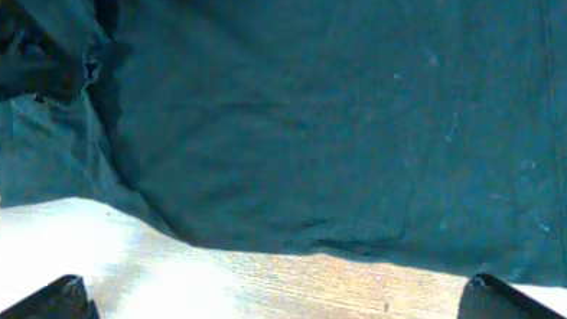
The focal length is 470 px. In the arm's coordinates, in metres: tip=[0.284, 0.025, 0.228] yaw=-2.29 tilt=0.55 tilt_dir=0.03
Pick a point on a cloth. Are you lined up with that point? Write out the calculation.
Cloth: pixel (346, 106)
Going straight down, the gripper lands at: (412, 169)
Offset right in the image ≈ -0.045 m
Offset up in the image ≈ 0.042 m
Image right, in the arm's axes = (cos(yaw), sin(yaw)) = (cos(-2.29), sin(-2.29)) = (-0.659, -0.752)
Image up, in the arm's axes = (-sin(yaw), cos(yaw)) = (0.752, -0.659)
Move = offset right * image right + offset up * image up = -0.045 * (-0.659, -0.752) + 0.042 * (0.752, -0.659) = (0.061, 0.006) m
Goal = tip + move = (0.284, 0.025) + (0.061, 0.006) = (0.345, 0.031) m
Distance to move = sqrt(0.061^2 + 0.006^2) = 0.061 m
Lined up (within 0.02 m)? 0.061 >= 0.02, so no
